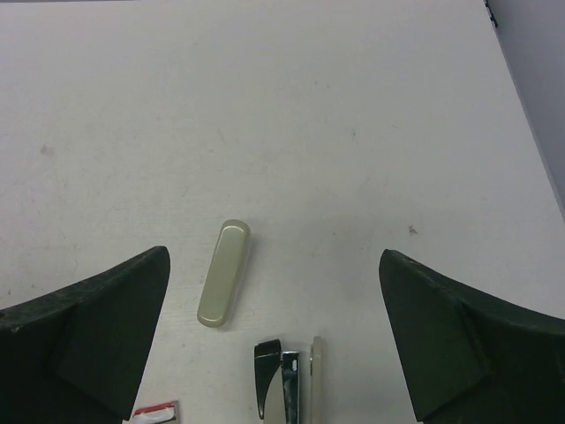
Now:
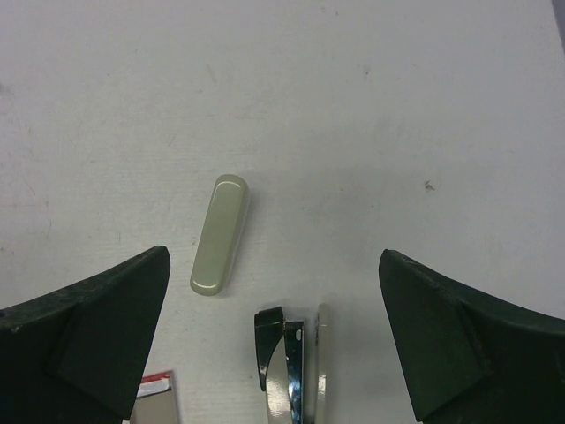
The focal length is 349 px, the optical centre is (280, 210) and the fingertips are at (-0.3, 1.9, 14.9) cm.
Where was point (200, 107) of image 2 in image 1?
[211, 163]
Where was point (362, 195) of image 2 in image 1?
[352, 239]
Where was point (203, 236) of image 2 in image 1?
[209, 275]
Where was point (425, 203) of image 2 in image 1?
[410, 245]
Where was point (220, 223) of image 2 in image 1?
[224, 262]
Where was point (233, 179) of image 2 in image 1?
[237, 224]
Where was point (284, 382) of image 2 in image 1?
[281, 411]
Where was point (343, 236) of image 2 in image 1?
[336, 275]
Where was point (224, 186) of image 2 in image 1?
[229, 230]
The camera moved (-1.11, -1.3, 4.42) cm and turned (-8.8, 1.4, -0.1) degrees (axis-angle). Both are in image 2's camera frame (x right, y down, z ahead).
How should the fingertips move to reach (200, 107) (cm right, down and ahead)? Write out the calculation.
In image 1: (211, 163)
Lens distortion: small
Corrected for the turn = (211, 163) rotated by (8.8, -1.4, 0.1) degrees = (200, 106)
Shift in y = 106 - 107 = -1 px, too small to triangulate
Estimated depth: about 36.2 cm
Right of the camera = (x - centre x) * depth / focal length = (200 - 280) * 36.2 / 349 = -8.3 cm
Down from the camera = (y - centre y) * depth / focal length = (107 - 210) * 36.2 / 349 = -10.7 cm
From the fingertips = (right, down, depth) - fingertips = (-8.3, -10.7, 36.2) - (-0.3, 1.9, 14.9) = (-8.0, -12.6, 21.3) cm
Between the fingers? no
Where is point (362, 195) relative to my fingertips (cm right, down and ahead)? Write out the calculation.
In image 1: (352, 239)
Lens distortion: small
Corrected for the turn = (352, 239) rotated by (8.8, -1.4, 0.1) degrees = (343, 185)
Shift in x = 343 - 362 = -19 px
Pixels from centre = 343 - 280 = 63 px
Depth = (focal length * move right - pixels from centre * move ahead) / shift = (349 * (-1.11) - 63 * 4.42) / (-19) = (-387.39 - 278.46) / (-19) = -665.85 / (-19) = 35.0 cm
Right of the camera = (x - centre x) * depth / focal length = (362 - 280) * 35.0 / 349 = 8.2 cm
Down from the camera = (y - centre y) * depth / focal length = (195 - 210) * 35.0 / 349 = -1.5 cm
From the fingertips = (right, down, depth) - fingertips = (8.2, -1.5, 35.0) - (-0.3, 1.9, 14.9) = (8.5, -3.4, 20.1) cm
Between the fingers? no
